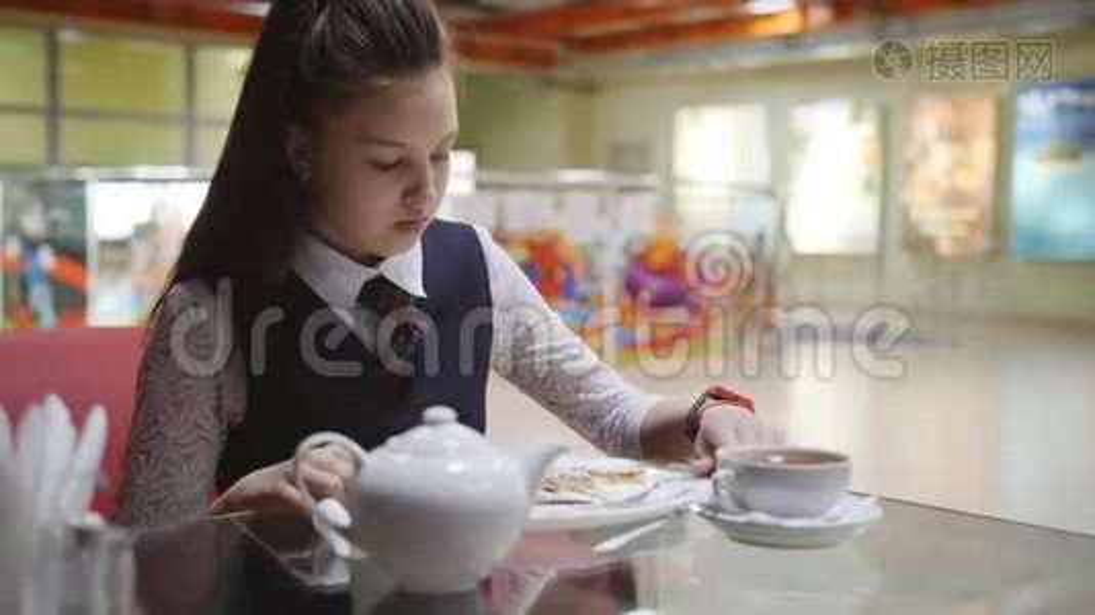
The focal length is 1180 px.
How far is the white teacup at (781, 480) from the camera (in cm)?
96.9
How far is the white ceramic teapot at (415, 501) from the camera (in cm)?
74.5
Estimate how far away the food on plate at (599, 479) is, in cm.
113.9
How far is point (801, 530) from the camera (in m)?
0.975
